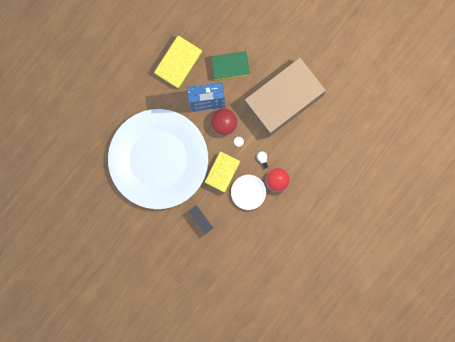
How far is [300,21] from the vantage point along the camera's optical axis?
147.69 inches

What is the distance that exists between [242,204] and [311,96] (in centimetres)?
32.0

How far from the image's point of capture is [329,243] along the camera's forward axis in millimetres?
3701

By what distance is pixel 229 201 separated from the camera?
3713mm

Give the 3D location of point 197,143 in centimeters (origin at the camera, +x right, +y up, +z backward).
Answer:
(-7.6, 6.8, -371.2)

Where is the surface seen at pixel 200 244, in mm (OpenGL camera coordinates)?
(-68, -182, -3704)

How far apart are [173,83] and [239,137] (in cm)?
21.4

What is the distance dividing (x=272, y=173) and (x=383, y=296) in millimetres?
413

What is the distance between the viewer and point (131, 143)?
3722mm

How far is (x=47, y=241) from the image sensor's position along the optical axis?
3.708 m

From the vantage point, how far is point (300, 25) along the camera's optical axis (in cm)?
375.0

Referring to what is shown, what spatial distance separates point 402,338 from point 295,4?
877 mm

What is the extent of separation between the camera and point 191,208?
3681 millimetres

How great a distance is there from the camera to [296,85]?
3.644 m

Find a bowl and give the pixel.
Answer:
(248, 192)
